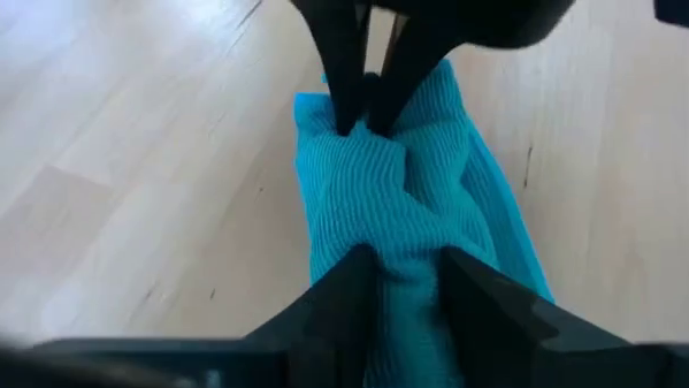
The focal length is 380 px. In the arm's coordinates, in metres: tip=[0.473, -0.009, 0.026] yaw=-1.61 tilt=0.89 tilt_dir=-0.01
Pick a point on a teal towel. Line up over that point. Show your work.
Teal towel: pixel (406, 194)
Going straight down, the gripper lands at: (400, 271)
Offset right in the image ~ 0.003 m
Offset up in the image ~ 0.025 m
Image right, in the arm's axes = (cos(yaw), sin(yaw)) = (cos(-1.61), sin(-1.61)) = (-0.039, -0.999)
Image up, in the arm's axes = (-sin(yaw), cos(yaw)) = (0.999, -0.039)
Move = offset right * image right + offset up * image up = 0.003 * (-0.039, -0.999) + 0.025 * (0.999, -0.039) = (0.025, -0.004) m
New position = tip + move = (0.473, -0.009) + (0.025, -0.004) = (0.498, -0.013) m
Length of the move = sqrt(0.025**2 + (-0.004)**2) = 0.025 m
Lined up to begin with (within 0.02 m)? 0.025 >= 0.02, so no
